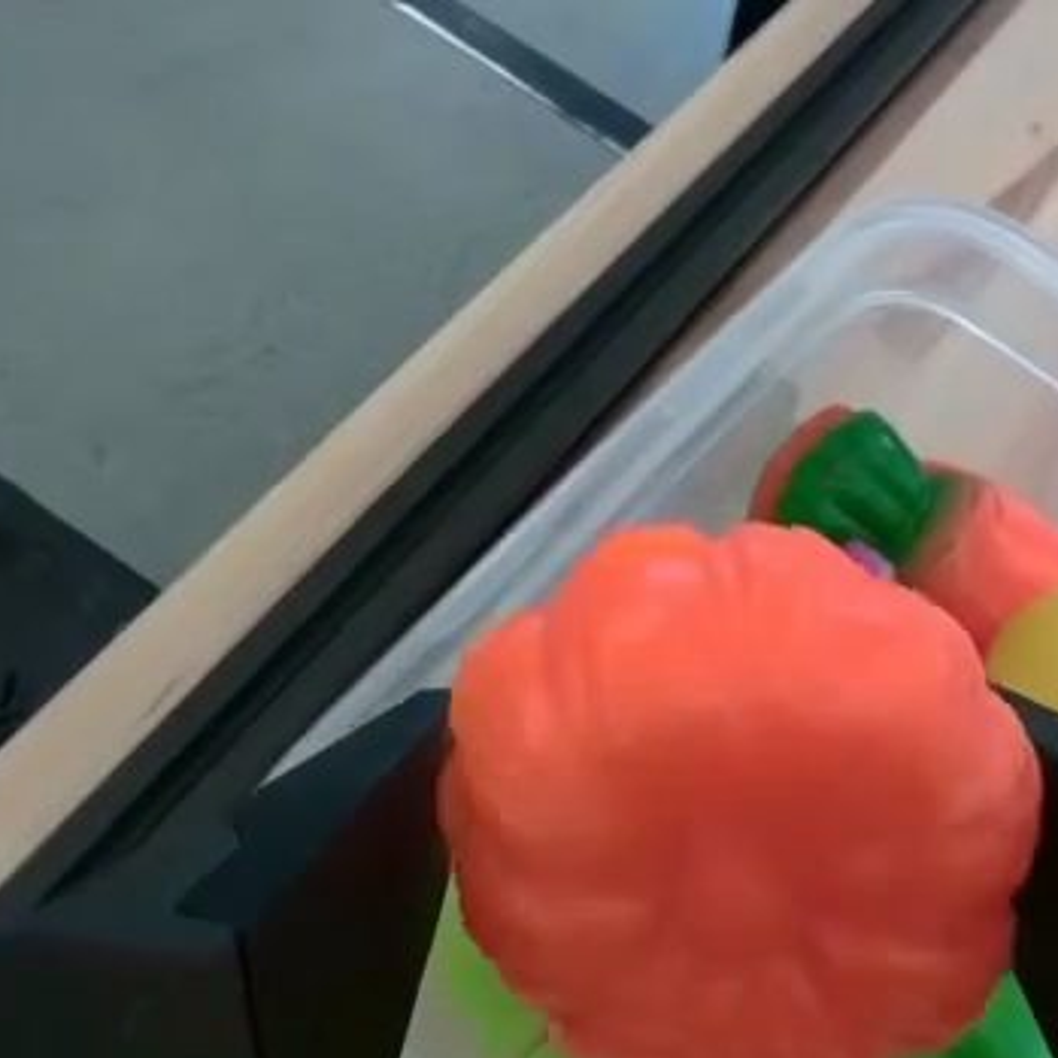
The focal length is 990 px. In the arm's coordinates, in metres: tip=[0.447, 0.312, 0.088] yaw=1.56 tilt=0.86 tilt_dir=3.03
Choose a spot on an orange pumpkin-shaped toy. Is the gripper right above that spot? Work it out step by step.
Orange pumpkin-shaped toy: at (741, 777)
Going straight down, the gripper lands at: (697, 727)
Error right in the picture ≈ -0.003 m
Error up in the picture ≈ -0.013 m
Picture right, in the arm's axes = (cos(yaw), sin(yaw)) = (cos(1.56), sin(1.56)) = (0.011, 1.000)
Picture up, in the arm's axes = (-sin(yaw), cos(yaw)) = (-1.000, 0.011)
Move = error right × picture right + error up × picture up = -0.003 × (0.011, 1.000) + (-0.013) × (-1.000, 0.011) = (0.013, -0.003) m
New position = tip + move = (0.447, 0.312) + (0.013, -0.003) = (0.460, 0.309) m
Distance to move = √(0.013² + (-0.003)²) = 0.013 m
Lined up (within 0.02 m)? 0.013 < 0.02, so yes
